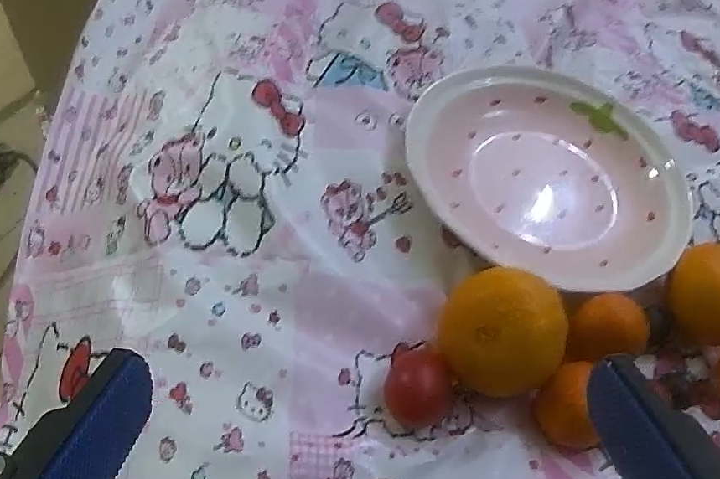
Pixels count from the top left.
<question>Hooking the big orange located at (504,333) and towing it rightward across the picture would take it which way, away from the centre or toward the centre?
a: toward the centre b: away from the centre</question>
<answer>b</answer>
<question>Would the centre of the photo get closer to the big orange located at (504,333) if the big orange located at (504,333) were nudged slightly rightward?
a: no b: yes</question>
<answer>a</answer>
